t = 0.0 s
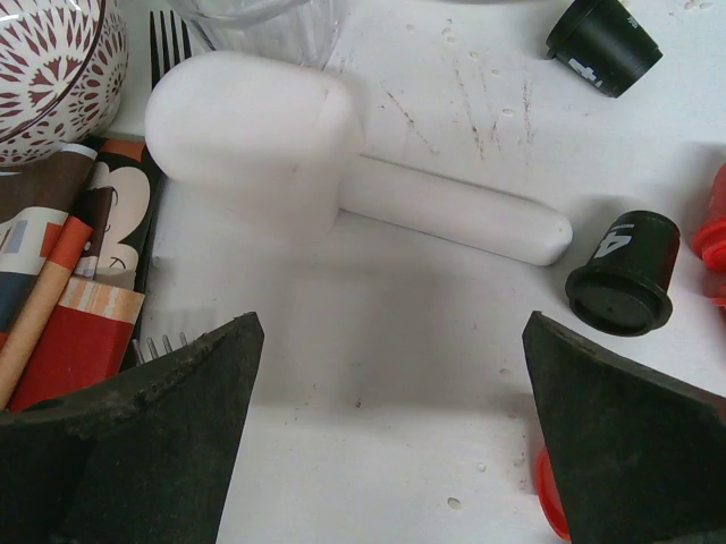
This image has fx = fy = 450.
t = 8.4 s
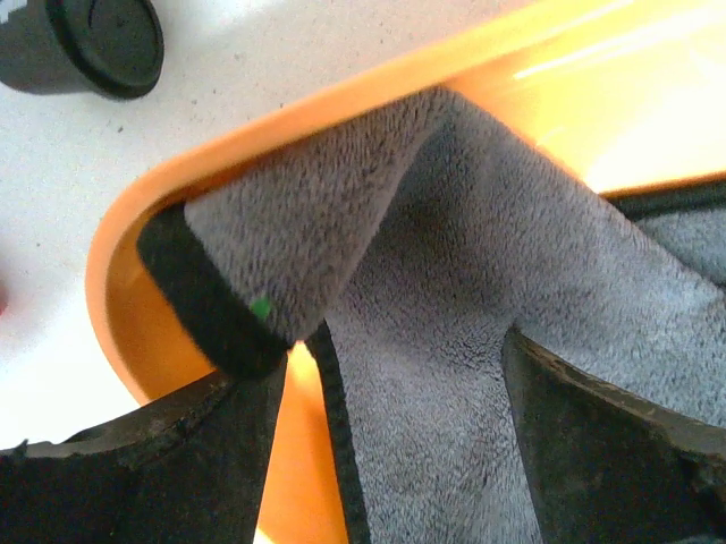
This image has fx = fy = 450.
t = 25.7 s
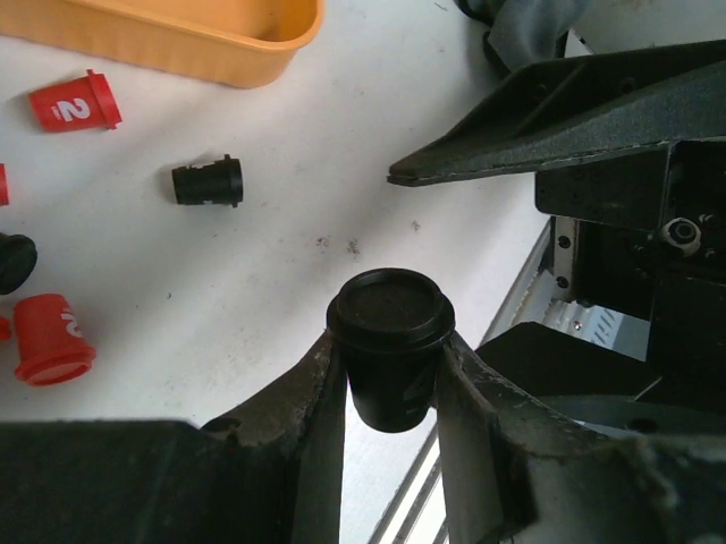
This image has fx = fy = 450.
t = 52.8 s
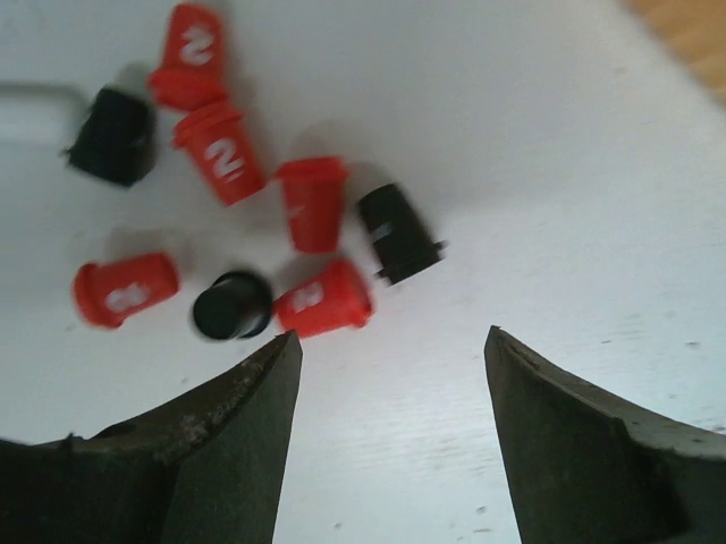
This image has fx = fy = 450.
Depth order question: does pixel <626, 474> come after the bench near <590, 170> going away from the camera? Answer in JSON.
{"value": false}

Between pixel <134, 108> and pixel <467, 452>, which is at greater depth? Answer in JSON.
{"value": "pixel <467, 452>"}

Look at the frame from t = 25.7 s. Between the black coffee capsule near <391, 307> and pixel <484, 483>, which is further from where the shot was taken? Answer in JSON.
{"value": "black coffee capsule near <391, 307>"}

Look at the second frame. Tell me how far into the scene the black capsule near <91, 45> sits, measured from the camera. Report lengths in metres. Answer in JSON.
{"value_m": 0.116}

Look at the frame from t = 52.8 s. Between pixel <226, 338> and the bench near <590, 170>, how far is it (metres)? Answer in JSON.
{"value_m": 0.195}

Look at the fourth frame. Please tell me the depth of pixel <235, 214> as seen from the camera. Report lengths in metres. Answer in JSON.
{"value_m": 0.236}

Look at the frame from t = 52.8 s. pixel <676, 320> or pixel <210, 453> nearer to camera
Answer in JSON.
{"value": "pixel <210, 453>"}

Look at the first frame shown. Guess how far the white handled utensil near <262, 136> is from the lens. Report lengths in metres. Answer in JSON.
{"value_m": 0.171}

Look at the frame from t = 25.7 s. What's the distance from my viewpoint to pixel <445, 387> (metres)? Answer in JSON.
{"value_m": 0.114}

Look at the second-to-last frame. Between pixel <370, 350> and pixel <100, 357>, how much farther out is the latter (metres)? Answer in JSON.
{"value_m": 0.144}

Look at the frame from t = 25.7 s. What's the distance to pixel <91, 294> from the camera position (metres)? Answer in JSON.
{"value_m": 0.267}

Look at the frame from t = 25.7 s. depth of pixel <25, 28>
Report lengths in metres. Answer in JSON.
{"value_m": 0.271}

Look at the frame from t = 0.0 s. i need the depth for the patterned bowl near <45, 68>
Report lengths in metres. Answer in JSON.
{"value_m": 0.217}

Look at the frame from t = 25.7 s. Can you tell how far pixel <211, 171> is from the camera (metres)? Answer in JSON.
{"value_m": 0.288}

